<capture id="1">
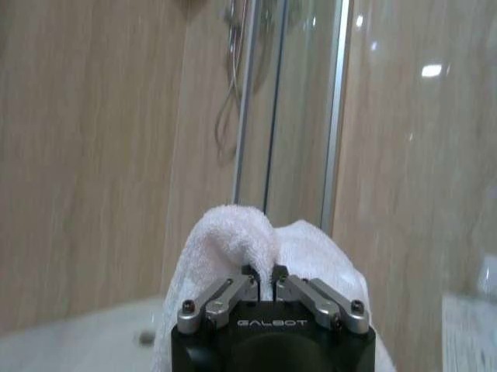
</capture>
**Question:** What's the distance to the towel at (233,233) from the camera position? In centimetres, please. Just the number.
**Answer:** 21.6

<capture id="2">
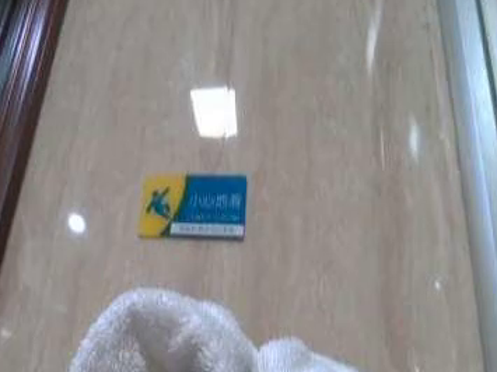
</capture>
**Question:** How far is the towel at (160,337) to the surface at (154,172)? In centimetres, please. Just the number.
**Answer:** 30.4

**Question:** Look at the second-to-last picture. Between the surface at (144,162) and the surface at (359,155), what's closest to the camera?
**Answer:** surface at (359,155)

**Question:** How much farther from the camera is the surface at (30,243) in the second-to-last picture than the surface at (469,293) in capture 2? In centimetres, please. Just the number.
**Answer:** 33.2

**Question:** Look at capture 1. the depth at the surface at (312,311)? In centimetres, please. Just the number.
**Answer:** 13.9

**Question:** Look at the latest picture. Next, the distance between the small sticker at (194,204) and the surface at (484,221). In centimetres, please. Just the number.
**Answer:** 27.3

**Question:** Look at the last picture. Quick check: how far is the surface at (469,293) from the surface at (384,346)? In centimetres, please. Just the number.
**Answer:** 8.6

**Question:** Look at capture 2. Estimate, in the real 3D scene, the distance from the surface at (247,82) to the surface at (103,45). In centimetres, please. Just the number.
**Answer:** 19.2

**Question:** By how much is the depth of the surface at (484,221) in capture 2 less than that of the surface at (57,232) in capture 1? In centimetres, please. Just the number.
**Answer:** 37.5

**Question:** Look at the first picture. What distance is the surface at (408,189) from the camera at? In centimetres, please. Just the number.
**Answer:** 71.8

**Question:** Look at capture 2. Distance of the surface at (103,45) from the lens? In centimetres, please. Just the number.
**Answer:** 57.8

